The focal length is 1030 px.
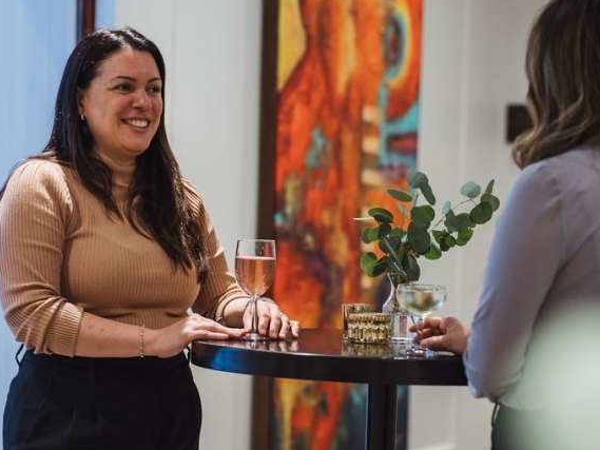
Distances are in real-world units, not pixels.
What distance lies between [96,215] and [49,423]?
1.52 ft

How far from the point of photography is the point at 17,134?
321 cm

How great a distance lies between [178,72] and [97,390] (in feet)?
5.27

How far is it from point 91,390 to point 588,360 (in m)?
1.10

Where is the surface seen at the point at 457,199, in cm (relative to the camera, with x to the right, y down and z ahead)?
(76, -12, 493)

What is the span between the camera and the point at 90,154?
2.40m

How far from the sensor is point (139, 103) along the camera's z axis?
238 cm

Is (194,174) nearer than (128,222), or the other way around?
(128,222)

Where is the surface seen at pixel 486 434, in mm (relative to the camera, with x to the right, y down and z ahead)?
(952, 1071, 5219)

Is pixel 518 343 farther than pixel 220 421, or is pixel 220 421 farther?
pixel 220 421

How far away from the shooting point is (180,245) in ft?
7.90

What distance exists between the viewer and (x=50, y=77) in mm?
3236

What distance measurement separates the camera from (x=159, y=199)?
243 cm

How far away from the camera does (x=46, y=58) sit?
3.24 m

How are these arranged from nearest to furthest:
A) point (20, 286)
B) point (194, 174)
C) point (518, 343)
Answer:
point (518, 343) < point (20, 286) < point (194, 174)

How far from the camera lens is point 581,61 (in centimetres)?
163

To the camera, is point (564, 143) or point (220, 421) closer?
point (564, 143)

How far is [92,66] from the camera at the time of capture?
2.40m

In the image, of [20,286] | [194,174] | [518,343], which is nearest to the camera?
[518,343]

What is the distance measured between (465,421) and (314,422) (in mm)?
1217

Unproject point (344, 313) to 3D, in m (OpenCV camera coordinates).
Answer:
(0.10, 0.19, 2.26)

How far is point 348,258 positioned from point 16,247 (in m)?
2.27

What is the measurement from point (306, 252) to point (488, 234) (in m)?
1.34
